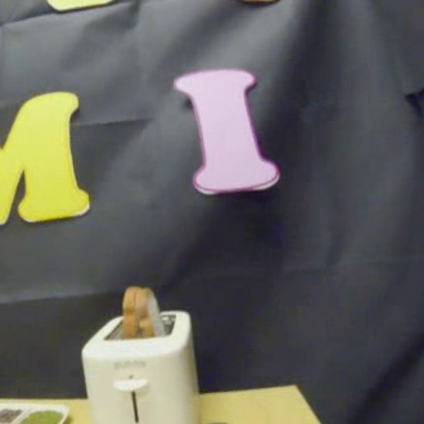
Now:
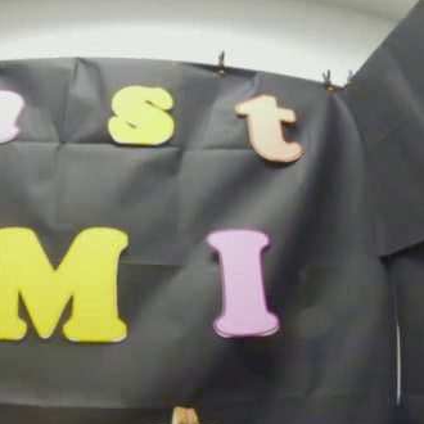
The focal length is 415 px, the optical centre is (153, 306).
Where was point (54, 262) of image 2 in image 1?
[0, 141]
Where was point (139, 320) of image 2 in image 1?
[102, 186]
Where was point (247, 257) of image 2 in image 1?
[227, 99]
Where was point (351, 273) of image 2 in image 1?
[369, 115]
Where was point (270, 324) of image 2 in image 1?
[267, 174]
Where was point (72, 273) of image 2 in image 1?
[20, 147]
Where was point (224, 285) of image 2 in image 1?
[201, 133]
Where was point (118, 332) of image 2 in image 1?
[80, 203]
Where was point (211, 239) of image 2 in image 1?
[179, 84]
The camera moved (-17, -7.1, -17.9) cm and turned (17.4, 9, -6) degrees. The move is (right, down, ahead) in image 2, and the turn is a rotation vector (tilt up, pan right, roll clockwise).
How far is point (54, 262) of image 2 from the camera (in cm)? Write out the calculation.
Match in image 1: (0, 141)
Lens distortion: too large to triangulate
Depth by eye: about 94.8 cm
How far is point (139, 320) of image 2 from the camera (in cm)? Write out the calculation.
Match in image 1: (102, 186)
Lens distortion: too large to triangulate
Depth by eye: about 94.8 cm
